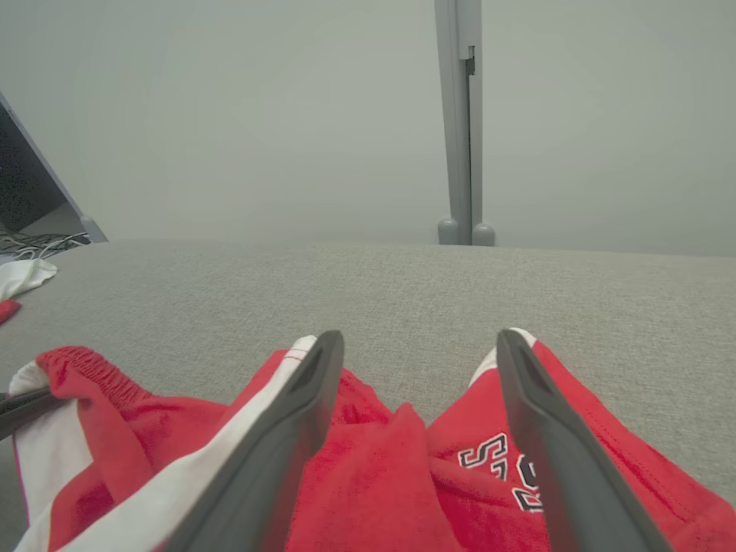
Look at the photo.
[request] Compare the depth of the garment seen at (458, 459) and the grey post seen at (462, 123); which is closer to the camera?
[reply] The garment, I think.
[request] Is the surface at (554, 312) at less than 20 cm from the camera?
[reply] No
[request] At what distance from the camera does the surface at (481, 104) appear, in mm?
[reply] 550 mm, roughly.
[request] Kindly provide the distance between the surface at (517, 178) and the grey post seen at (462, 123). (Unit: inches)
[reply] The distance is about 4.7 in.
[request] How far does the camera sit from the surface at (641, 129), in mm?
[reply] Maybe 480 mm.
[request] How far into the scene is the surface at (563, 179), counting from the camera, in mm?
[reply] The camera is 560 mm from the surface at (563, 179).
